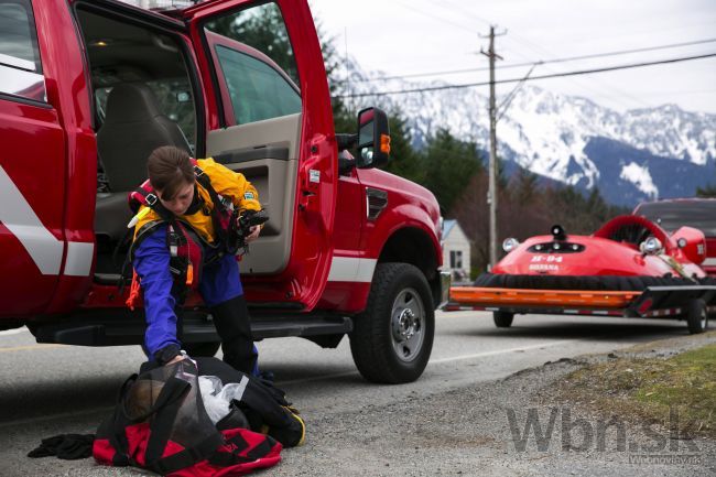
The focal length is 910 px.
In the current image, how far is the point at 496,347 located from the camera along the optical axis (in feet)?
32.2

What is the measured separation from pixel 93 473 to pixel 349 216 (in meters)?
2.92

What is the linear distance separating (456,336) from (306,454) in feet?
24.0

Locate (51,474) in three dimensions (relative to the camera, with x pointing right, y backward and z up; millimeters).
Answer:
(-1292, -3832, -993)

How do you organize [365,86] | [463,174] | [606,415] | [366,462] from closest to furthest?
1. [366,462]
2. [606,415]
3. [365,86]
4. [463,174]

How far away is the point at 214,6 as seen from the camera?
596cm

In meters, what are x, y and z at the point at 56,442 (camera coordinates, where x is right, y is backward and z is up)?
(-1.39, -4.19, -0.94)

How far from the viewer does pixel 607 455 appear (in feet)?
13.1

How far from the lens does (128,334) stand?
15.2 ft

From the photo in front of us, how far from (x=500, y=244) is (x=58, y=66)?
190 feet

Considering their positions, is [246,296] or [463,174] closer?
[246,296]

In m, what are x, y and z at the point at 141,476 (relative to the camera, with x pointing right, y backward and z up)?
(-0.88, -3.71, -0.97)

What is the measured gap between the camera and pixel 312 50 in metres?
5.82

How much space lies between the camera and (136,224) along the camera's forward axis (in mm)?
4160

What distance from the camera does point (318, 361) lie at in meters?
8.53

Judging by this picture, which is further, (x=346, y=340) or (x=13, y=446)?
(x=346, y=340)

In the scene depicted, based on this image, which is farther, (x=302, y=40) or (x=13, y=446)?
(x=302, y=40)

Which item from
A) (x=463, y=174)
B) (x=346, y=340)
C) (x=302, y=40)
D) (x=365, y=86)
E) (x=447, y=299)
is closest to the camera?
(x=302, y=40)

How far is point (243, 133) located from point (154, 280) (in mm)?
2169

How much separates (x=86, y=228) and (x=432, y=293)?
11.8 ft

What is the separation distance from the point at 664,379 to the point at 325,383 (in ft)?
8.54

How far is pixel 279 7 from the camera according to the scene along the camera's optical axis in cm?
563

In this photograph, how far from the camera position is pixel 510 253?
38.5ft
